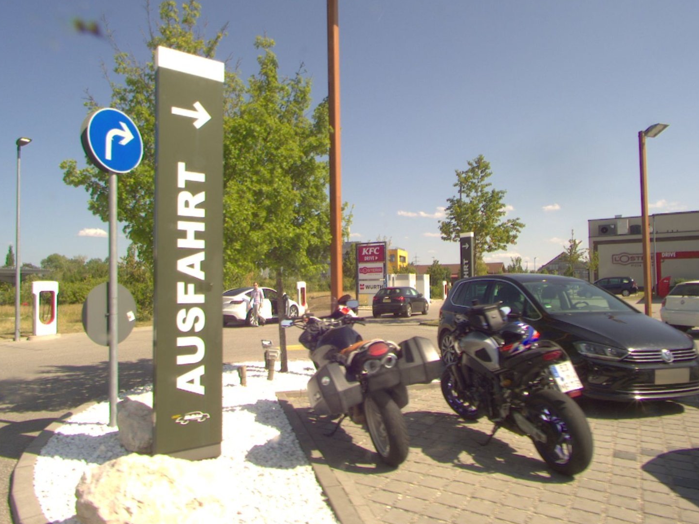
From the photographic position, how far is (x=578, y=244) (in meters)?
40.1

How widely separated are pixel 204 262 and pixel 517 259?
79.5 metres

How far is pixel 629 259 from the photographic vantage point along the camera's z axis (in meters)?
60.2

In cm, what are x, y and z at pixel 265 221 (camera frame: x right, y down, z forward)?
(-99, -46, 562)

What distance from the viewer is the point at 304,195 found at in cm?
693

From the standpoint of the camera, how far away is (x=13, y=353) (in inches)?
456

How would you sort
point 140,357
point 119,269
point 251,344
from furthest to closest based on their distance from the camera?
point 119,269, point 251,344, point 140,357

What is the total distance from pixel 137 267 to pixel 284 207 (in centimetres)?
4306

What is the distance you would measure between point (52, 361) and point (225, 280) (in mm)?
8427

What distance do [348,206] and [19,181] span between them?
12.8 m

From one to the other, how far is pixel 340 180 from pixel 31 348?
10.9 m

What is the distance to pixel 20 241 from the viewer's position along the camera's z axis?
49.4 ft

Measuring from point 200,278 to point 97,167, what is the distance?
292cm

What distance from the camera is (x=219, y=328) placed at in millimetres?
3718

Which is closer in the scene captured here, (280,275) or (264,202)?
(264,202)

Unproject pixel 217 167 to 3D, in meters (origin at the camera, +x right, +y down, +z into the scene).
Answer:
(-1.05, -0.72, 3.77)

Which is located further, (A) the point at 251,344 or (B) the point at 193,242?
(A) the point at 251,344

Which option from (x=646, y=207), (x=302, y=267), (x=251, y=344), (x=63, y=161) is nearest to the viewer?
(x=63, y=161)

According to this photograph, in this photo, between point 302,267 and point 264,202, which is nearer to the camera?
point 264,202

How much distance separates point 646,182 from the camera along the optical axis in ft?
49.2

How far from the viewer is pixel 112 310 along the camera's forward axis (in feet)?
66.2

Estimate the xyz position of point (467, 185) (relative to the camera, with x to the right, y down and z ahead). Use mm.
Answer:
(4647, -2894, 18938)

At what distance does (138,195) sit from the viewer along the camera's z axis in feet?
18.3
